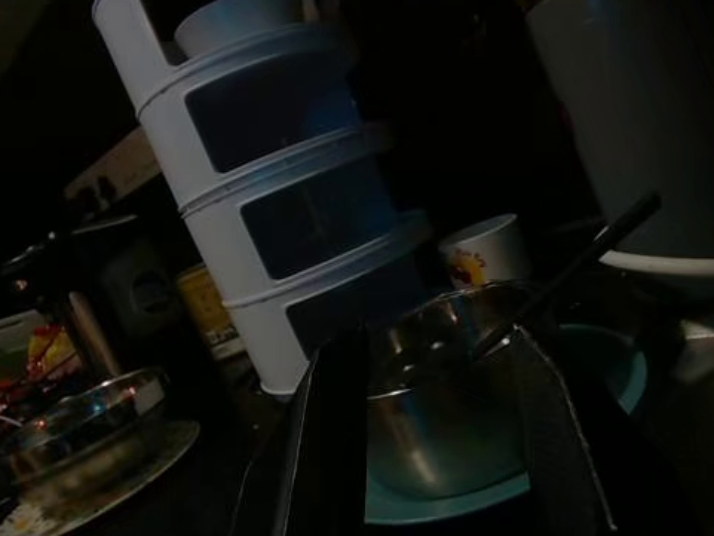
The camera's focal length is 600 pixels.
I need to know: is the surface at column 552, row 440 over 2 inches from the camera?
Yes.
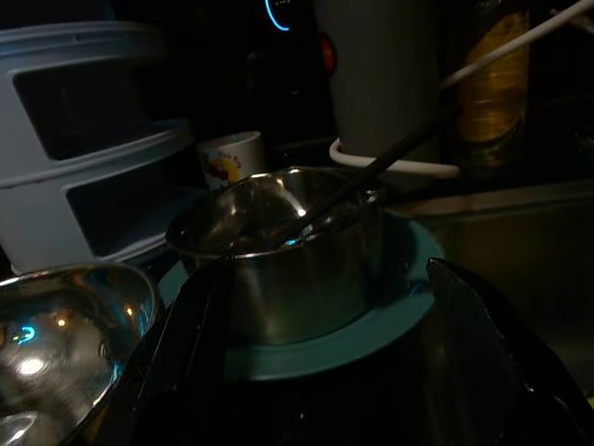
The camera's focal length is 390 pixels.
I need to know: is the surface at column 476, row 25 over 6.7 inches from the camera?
Yes.
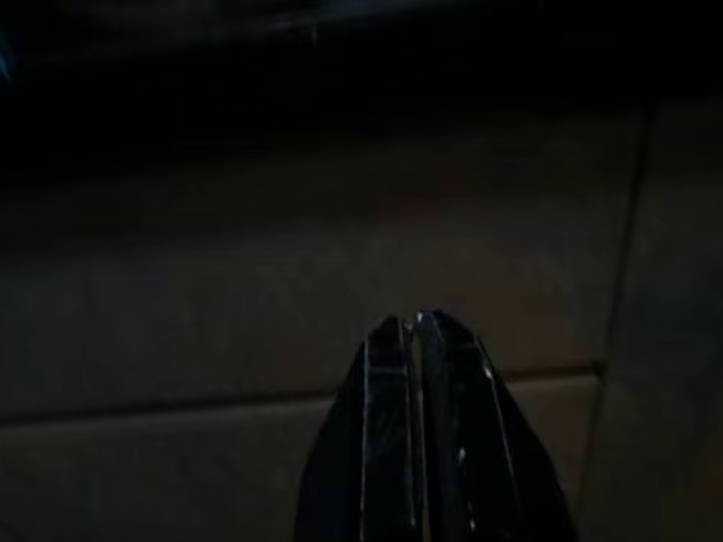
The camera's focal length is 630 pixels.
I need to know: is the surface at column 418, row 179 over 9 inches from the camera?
Yes.
